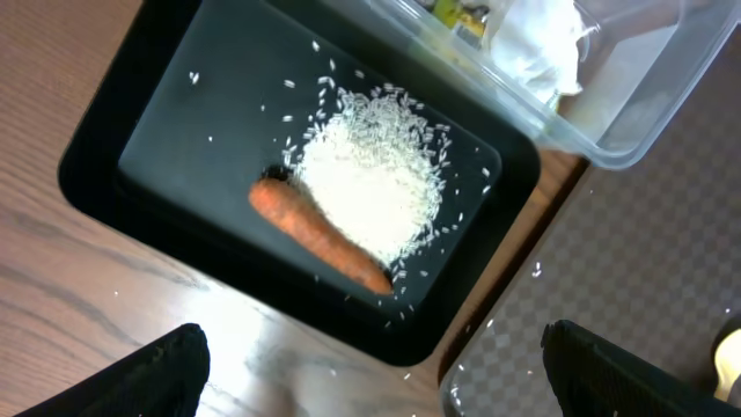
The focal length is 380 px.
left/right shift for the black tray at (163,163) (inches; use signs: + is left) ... +5.9
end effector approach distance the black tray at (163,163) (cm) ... 18.3
